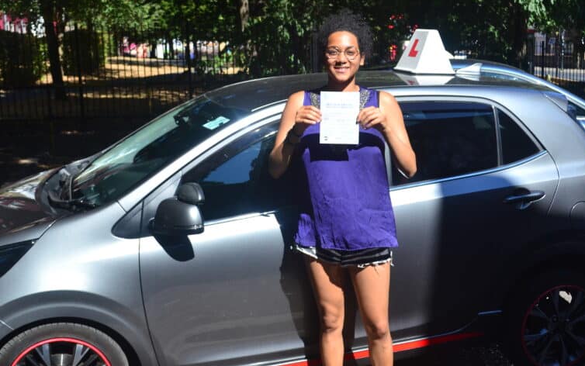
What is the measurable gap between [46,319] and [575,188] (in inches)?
114

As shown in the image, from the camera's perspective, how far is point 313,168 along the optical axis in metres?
3.59

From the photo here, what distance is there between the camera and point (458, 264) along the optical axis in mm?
4188

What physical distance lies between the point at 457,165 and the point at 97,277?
6.50 feet

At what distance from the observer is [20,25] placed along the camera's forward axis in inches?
1222

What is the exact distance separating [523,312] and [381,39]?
13938 mm

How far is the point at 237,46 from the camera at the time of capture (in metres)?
15.7

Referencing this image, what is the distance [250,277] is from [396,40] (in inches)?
583

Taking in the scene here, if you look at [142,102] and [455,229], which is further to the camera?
[142,102]

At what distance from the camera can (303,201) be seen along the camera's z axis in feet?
12.1

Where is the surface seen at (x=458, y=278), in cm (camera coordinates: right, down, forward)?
(89, 52, 421)

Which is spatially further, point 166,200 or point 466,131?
point 466,131

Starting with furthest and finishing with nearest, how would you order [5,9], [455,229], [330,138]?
[5,9] → [455,229] → [330,138]

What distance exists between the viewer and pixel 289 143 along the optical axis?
357 cm

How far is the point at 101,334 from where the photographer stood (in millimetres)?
3742

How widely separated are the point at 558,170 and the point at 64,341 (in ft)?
9.13

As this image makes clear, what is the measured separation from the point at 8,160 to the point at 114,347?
904 centimetres

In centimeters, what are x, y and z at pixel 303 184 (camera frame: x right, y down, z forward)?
(5, 1, 368)

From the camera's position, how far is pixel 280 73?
14.7m

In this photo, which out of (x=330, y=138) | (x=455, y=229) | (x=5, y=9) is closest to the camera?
(x=330, y=138)

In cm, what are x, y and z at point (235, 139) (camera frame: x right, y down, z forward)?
(-29, -22, 398)

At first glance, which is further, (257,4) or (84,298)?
(257,4)

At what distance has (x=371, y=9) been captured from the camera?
18442mm
